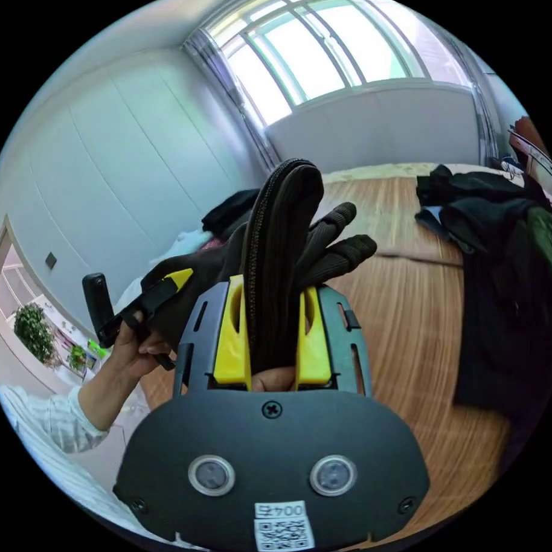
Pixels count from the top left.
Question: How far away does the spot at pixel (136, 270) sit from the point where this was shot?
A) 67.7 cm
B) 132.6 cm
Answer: B

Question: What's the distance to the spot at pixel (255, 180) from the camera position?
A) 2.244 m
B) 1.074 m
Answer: A

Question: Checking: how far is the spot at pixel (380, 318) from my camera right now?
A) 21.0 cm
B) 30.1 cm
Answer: B

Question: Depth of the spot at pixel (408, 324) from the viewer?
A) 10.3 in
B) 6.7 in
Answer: A

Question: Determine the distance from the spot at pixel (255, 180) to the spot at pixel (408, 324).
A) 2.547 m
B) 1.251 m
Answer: A

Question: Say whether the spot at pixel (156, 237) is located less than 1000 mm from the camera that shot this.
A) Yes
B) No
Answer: B

